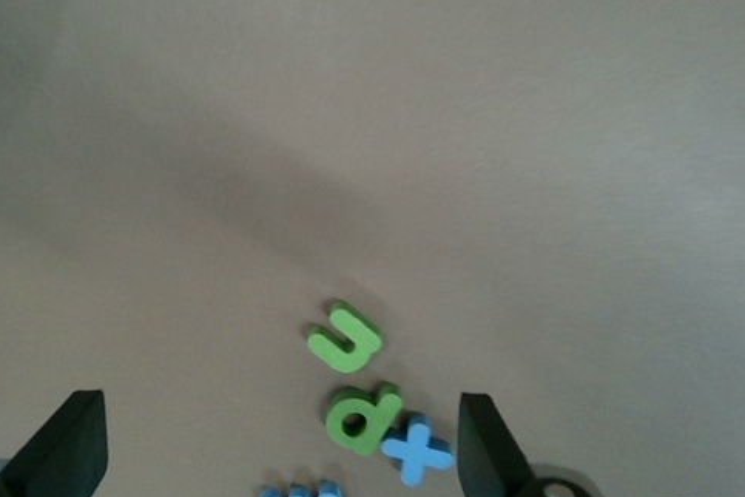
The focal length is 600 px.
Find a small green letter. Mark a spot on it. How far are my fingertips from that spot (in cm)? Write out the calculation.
Where the fingertips would meet: pixel (282, 427), depth ≈ 16.4 cm
Small green letter: pixel (378, 414), depth ≈ 24.4 cm
Forward = object depth - fingertip depth = 24.4 - 16.4 = 8.0 cm
Right of the fingertips ≈ 3.5 cm
Down from the fingertips ≈ 2.5 cm
Distance = √(forward² + right² + down²) = √(8.0² + 3.5² + 2.5²) = 9.1 cm
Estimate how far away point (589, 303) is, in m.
0.23
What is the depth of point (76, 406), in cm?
13.8
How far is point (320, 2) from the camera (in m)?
0.22
